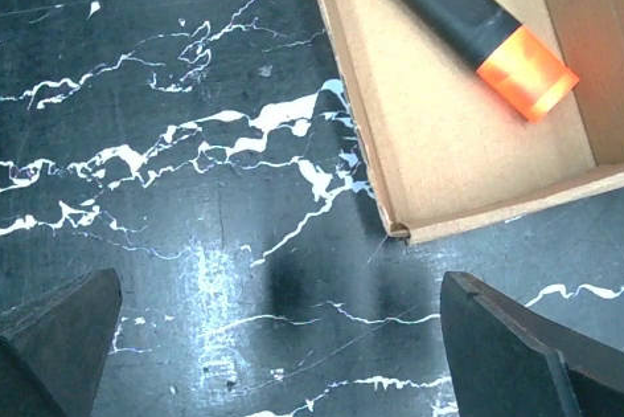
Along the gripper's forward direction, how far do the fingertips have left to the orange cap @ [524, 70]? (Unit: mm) 107 millimetres.
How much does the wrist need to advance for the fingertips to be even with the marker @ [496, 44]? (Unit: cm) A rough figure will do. 12 centimetres.
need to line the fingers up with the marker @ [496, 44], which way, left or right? Right.
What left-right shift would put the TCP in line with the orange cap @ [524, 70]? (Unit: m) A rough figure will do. 0.10 metres to the right.
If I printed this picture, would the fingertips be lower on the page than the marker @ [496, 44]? Yes.
